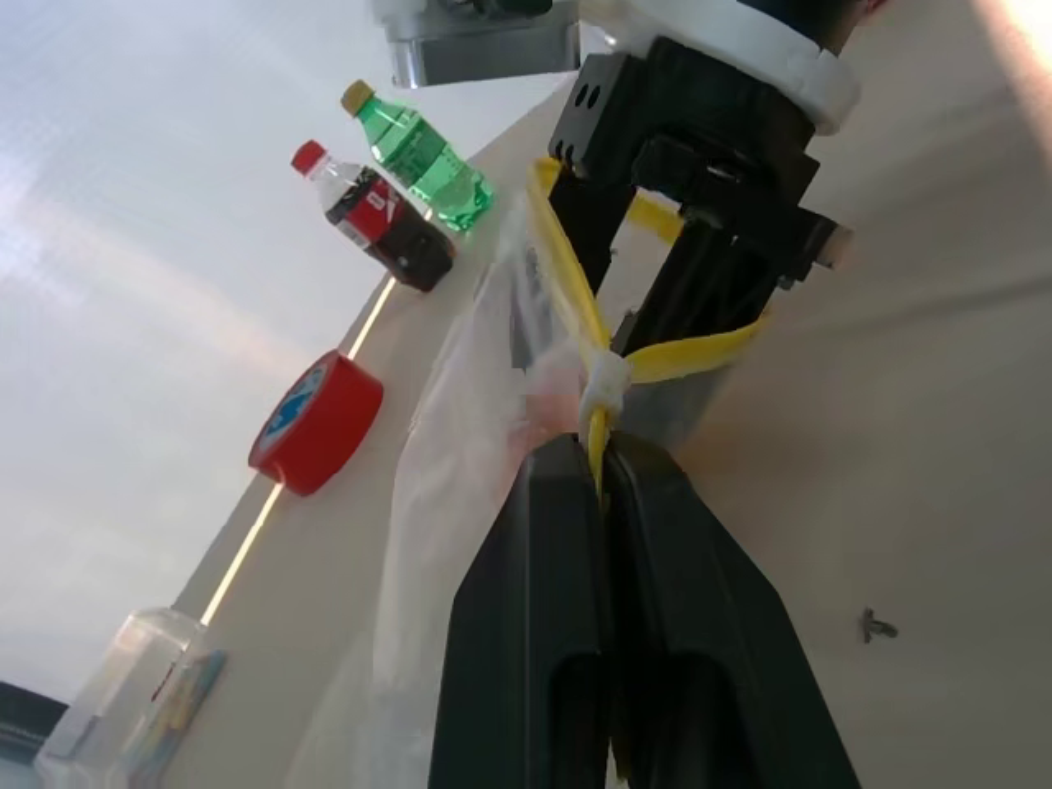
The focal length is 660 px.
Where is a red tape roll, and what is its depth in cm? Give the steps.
Pixel: (322, 418)
Opposite edges: (280, 480), (358, 367)
Apparent span = sqrt((358 - 280)^2 + (480 - 367)^2) = 137 px
Physical span ≈ 10.3 cm
Depth = focal length * physical span / apparent span = 660 * 10.3 / 137 = 49.6 cm
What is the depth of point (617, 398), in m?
0.09
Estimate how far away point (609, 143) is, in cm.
14.5
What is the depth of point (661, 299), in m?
0.16
